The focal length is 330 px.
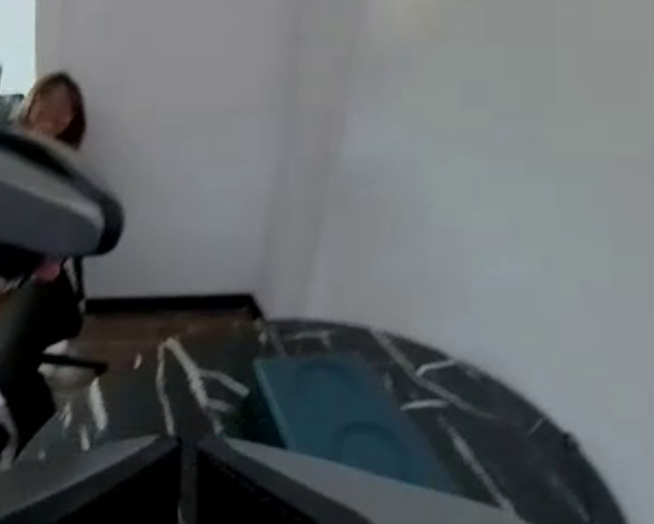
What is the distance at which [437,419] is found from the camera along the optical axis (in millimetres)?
473

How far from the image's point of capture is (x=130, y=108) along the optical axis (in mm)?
1104

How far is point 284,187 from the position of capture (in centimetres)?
151.4

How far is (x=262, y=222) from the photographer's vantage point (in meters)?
1.612

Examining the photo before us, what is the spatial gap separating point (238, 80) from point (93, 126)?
2.088ft

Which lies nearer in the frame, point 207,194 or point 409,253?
point 409,253

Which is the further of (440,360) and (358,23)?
(358,23)

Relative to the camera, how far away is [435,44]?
733 millimetres

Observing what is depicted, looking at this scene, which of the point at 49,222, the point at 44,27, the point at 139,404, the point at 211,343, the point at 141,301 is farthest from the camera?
the point at 141,301

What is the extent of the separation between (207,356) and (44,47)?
1360mm

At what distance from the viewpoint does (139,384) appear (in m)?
0.360

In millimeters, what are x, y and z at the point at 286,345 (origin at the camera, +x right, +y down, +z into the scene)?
(-61, 134, 530)

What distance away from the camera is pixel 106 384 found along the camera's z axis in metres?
0.340

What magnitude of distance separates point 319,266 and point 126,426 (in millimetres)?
984

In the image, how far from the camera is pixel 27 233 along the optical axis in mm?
86

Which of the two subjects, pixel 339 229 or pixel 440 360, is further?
pixel 339 229

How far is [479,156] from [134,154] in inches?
48.11

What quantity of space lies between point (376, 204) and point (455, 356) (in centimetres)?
44.8

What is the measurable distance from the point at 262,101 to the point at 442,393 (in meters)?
1.294

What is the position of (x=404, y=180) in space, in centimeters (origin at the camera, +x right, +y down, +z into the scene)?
(20.0, -20.1, 87.4)

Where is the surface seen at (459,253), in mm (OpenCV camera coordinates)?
(282, -19, 741)

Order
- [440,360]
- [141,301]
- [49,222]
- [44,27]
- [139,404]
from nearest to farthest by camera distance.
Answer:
[49,222] → [139,404] → [440,360] → [44,27] → [141,301]

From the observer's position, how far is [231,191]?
1471 millimetres
